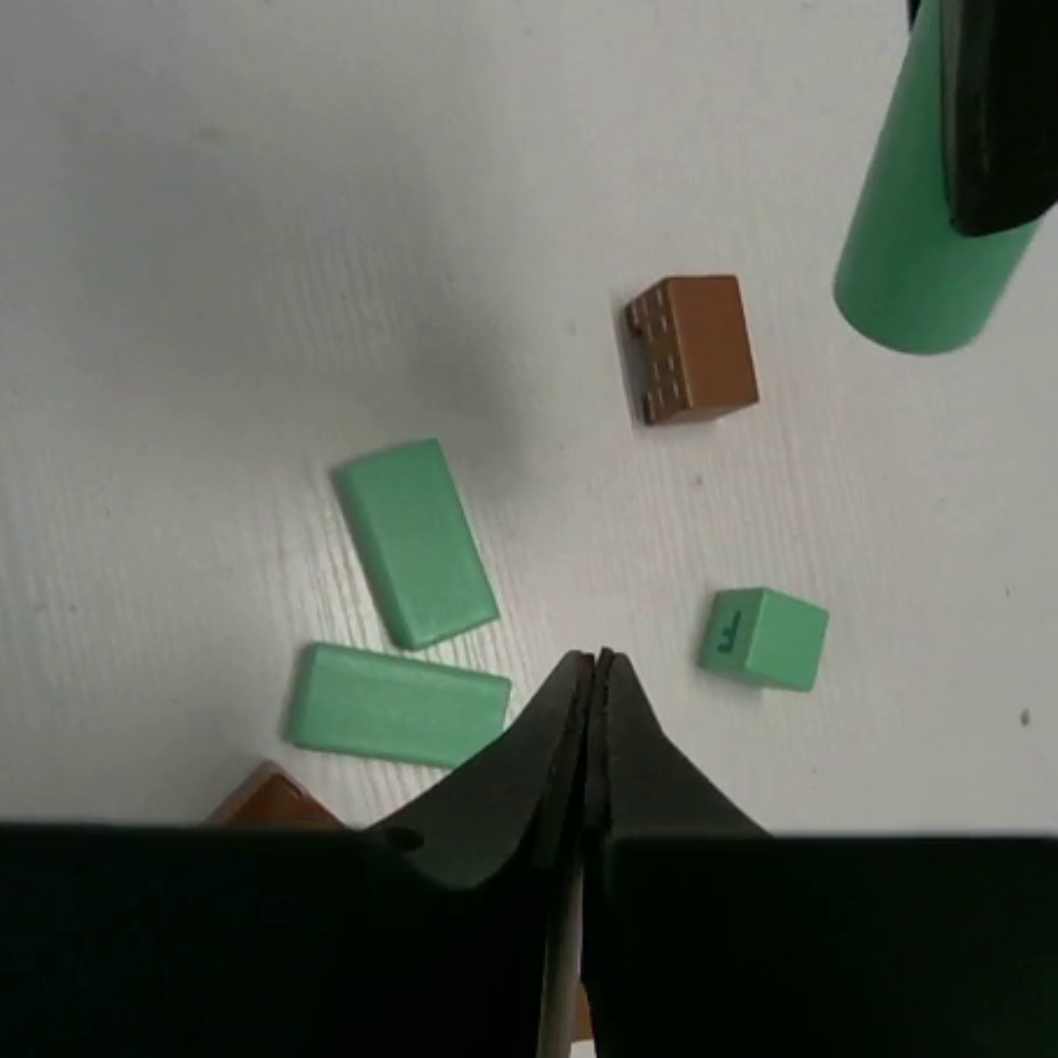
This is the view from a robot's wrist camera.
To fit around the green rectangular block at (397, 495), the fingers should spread 3.4 centimetres.
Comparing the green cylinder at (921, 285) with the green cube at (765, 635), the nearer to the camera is the green cylinder.
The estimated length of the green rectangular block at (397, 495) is 5.8 centimetres.
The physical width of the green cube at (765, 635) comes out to 3.9 centimetres.
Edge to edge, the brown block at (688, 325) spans 3.5 centimetres.
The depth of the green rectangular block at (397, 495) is 27.0 centimetres.
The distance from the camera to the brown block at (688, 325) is 30.1 centimetres.
